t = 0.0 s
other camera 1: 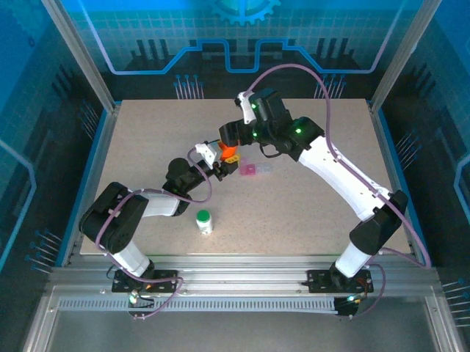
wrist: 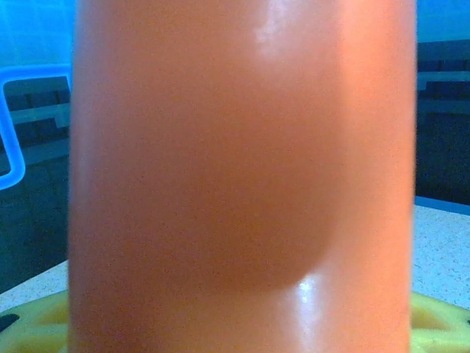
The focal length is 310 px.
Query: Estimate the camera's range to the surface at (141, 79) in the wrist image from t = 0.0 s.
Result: 0.044 metres
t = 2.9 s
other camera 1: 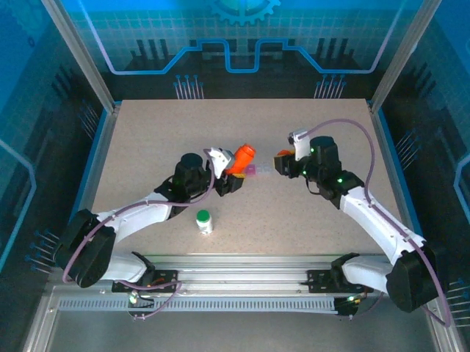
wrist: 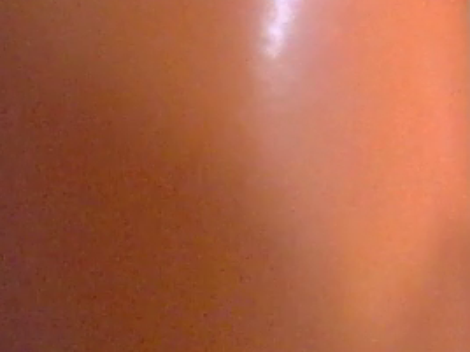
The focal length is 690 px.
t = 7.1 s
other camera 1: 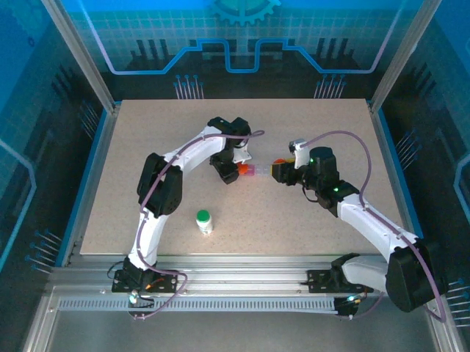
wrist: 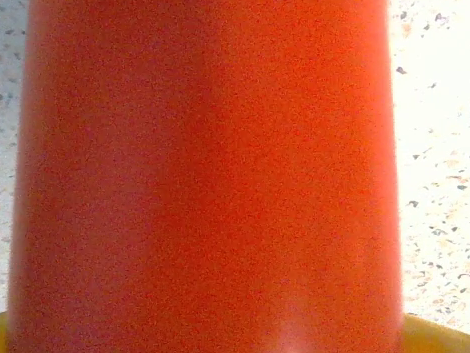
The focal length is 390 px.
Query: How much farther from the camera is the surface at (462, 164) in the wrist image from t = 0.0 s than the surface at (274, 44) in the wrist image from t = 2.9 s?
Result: 0.538 metres
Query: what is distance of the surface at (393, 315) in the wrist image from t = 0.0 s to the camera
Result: 0.049 metres
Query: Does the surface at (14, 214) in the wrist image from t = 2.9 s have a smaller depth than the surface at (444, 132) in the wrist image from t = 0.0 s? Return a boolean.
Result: true
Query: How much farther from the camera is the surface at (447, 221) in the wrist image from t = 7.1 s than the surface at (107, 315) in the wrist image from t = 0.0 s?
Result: 0.110 metres
